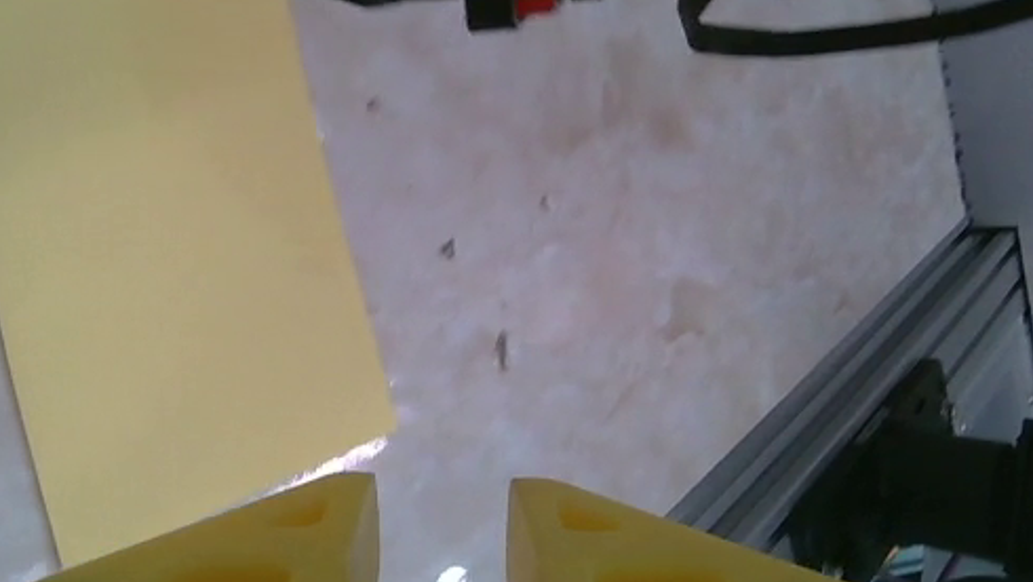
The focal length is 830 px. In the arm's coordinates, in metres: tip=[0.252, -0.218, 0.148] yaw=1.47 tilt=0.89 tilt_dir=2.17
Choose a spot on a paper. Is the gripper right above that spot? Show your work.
Paper: pixel (190, 351)
Going straight down, the gripper lands at: (46, 386)
Error right in the image ≈ 0.036 m
Error up in the image ≈ 0.006 m
Image right, in the arm's axes = (cos(yaw), sin(yaw)) = (cos(1.47), sin(1.47)) = (0.101, 0.995)
Image up, in the arm's axes = (-sin(yaw), cos(yaw)) = (-0.995, 0.101)
Move = error right × image right + error up × image up = 0.036 × (0.101, 0.995) + 0.006 × (-0.995, 0.101) = (-0.002, 0.036) m
New position = tip + move = (0.252, -0.218) + (-0.002, 0.036) = (0.250, -0.182) m
Length of the move = √((-0.002)² + 0.036²) = 0.036 m
Lined up (within 0.02 m)? 0.036 ≥ 0.02, so no
